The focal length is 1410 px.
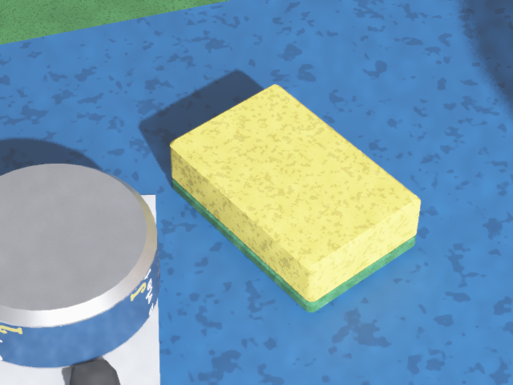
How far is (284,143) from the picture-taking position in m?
0.598

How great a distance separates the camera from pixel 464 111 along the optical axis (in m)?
0.654

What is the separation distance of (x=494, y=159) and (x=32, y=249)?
0.215 meters

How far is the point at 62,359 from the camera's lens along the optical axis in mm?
542

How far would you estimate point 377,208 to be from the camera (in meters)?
0.572

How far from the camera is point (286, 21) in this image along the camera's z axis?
27.47 inches

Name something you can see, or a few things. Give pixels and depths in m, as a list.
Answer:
- sponge (294, 196): 0.577 m

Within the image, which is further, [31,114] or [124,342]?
[31,114]

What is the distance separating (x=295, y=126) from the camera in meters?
0.605

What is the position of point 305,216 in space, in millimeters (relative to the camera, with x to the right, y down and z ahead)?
(20, 10, 569)

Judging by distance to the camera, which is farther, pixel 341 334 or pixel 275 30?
pixel 275 30

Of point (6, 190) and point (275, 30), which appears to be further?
point (275, 30)

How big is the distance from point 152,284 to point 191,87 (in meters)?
0.138

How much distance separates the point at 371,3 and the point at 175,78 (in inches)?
4.38

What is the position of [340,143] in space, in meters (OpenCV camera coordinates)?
(0.035, -0.021, 0.598)

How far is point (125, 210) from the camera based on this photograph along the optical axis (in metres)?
0.561

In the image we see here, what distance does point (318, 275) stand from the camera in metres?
0.555

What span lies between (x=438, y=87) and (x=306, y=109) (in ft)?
0.277
